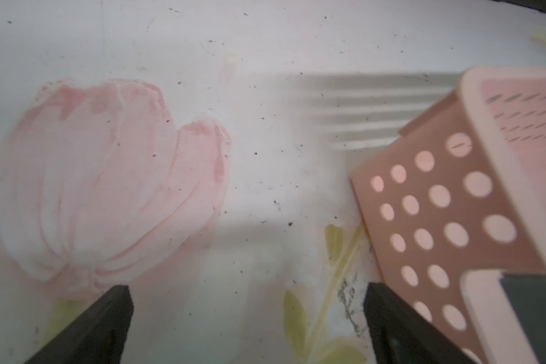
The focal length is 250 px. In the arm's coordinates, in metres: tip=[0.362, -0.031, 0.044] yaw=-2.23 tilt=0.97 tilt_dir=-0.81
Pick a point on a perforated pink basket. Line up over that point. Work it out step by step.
Perforated pink basket: at (485, 192)
Going straight down, the gripper lands at: (237, 298)
Offset right in the image ~ 0.067 m
Offset up in the image ~ 0.028 m
Image right, in the arm's axes = (cos(yaw), sin(yaw)) = (cos(-2.23), sin(-2.23)) = (-0.612, -0.790)
Image up, in the arm's axes = (-sin(yaw), cos(yaw)) = (0.790, -0.612)
Move = offset right * image right + offset up * image up = 0.067 * (-0.612, -0.790) + 0.028 * (0.790, -0.612) = (-0.019, -0.070) m
Target = tip + move = (0.362, -0.031) + (-0.019, -0.070) = (0.343, -0.101) m
Distance to move = sqrt((-0.019)**2 + (-0.070)**2) = 0.073 m
Lined up to begin with (within 0.02 m)? 0.073 >= 0.02, so no
